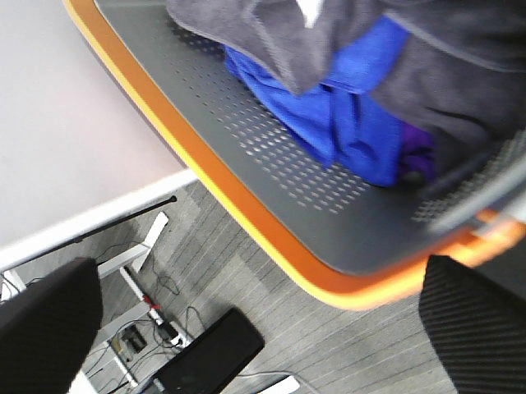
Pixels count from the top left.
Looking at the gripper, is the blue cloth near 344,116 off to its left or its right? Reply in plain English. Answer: Going by the photo, right.
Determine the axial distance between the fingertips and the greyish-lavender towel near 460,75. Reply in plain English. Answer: Close to 20.6 cm.
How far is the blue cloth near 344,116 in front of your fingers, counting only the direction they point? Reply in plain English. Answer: 26.8 cm along the approach axis.
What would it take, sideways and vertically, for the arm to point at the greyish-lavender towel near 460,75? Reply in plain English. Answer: The move is 15.0 cm to the right and 3.7 cm up.
